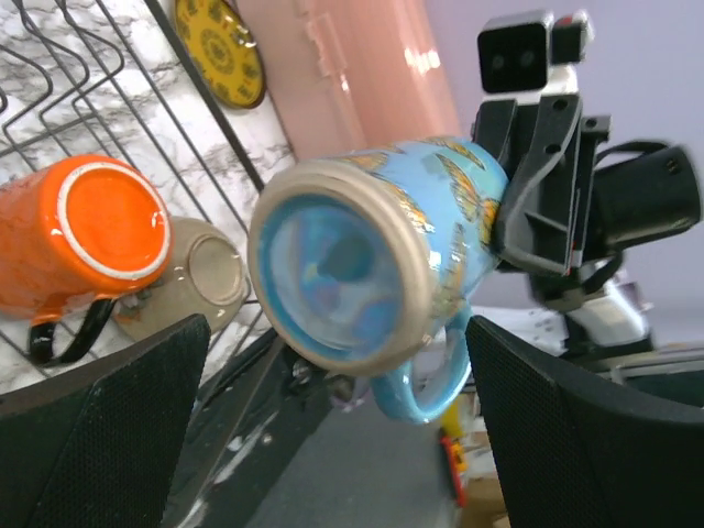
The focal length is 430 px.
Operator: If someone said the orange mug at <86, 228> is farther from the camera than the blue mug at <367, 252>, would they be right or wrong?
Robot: right
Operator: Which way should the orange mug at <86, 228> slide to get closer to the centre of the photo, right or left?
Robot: right
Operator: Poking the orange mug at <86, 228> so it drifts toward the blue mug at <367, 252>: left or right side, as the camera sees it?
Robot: left
